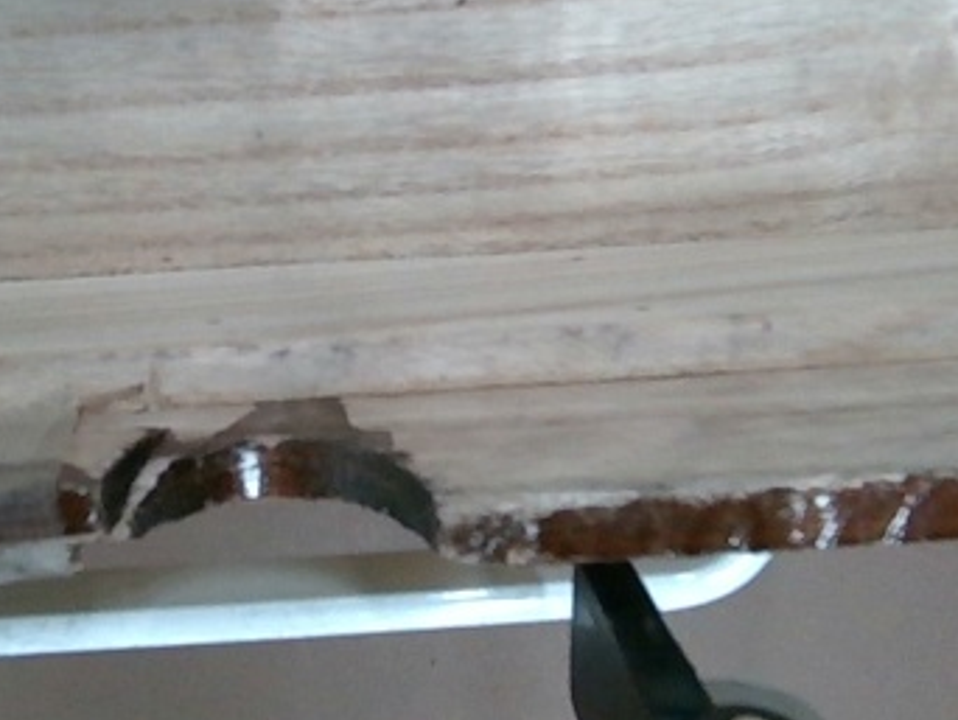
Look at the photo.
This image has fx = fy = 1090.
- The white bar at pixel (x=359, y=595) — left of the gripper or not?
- Nope
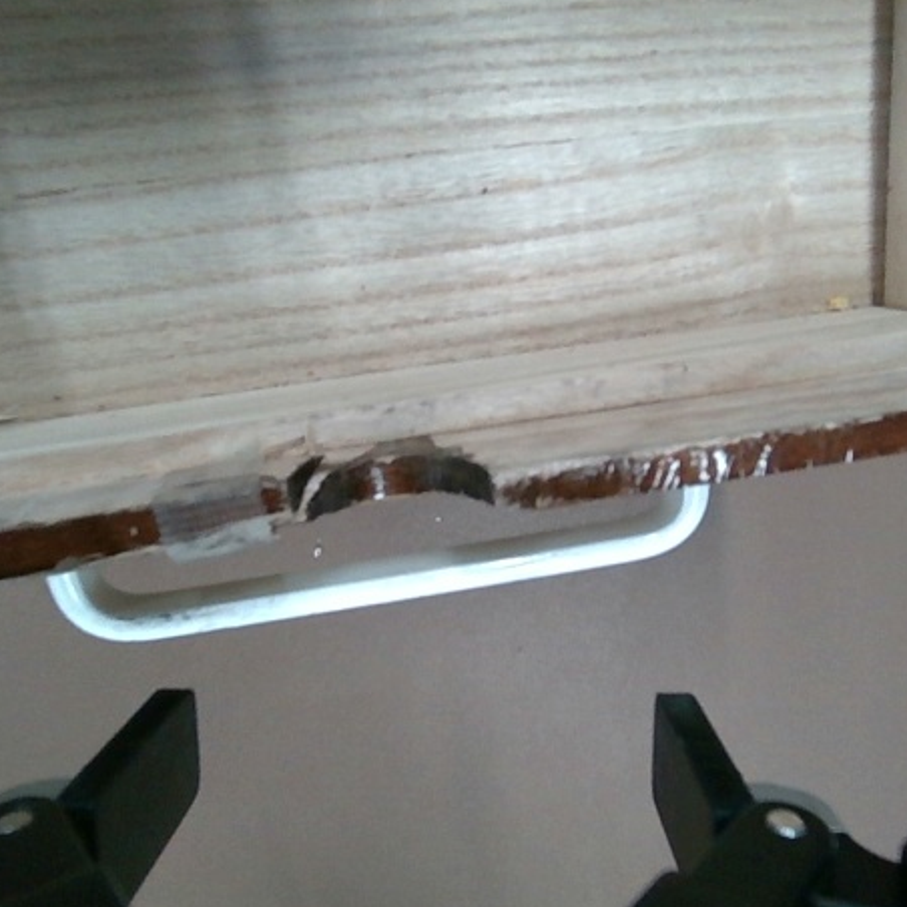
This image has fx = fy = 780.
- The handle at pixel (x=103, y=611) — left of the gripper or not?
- Yep
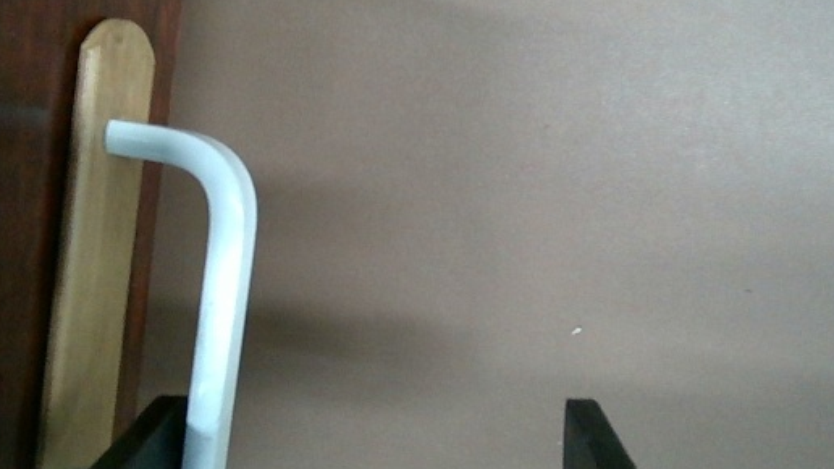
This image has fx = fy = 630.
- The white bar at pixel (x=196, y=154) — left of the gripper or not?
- Yep
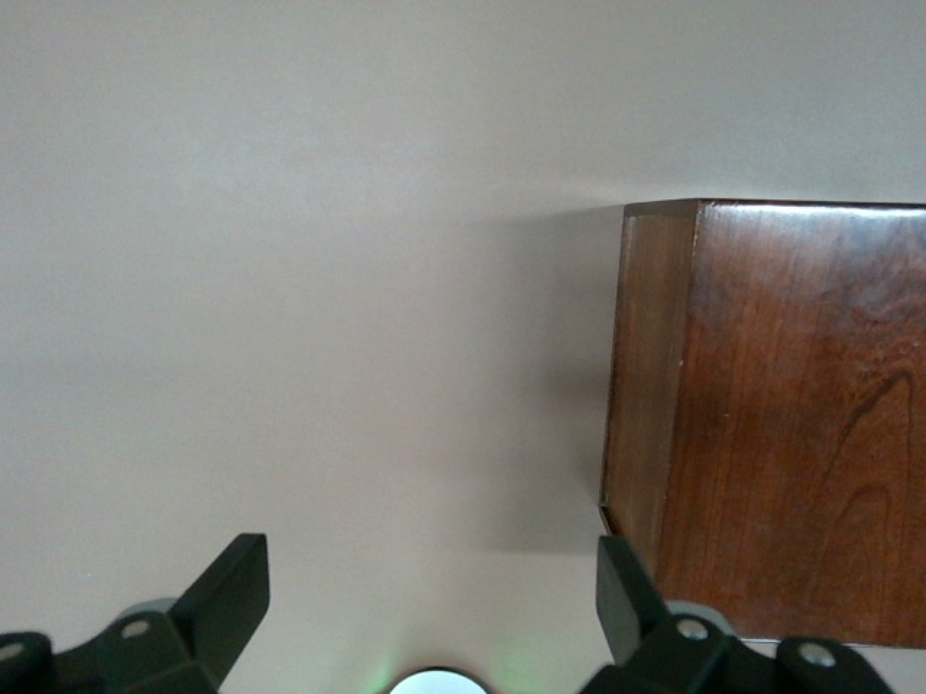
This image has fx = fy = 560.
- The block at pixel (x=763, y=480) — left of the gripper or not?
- Nope
